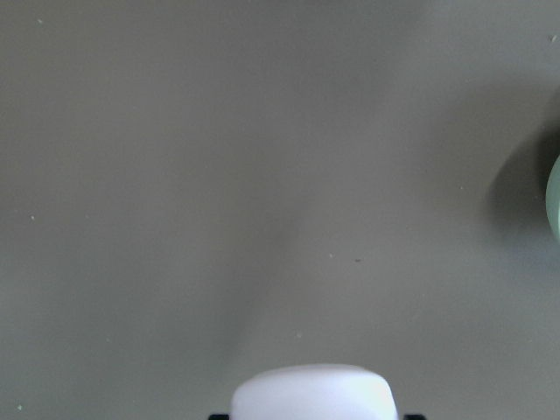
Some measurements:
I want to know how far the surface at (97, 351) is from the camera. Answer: The surface at (97, 351) sits about 15.8 inches away.
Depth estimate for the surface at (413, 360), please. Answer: It's roughly 15.0 inches from the lens.
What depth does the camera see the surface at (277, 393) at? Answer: 5.5 inches, roughly.
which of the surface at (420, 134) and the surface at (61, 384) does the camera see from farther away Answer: That's the surface at (61, 384).
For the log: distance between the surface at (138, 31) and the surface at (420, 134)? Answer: Roughly 8.9 inches.
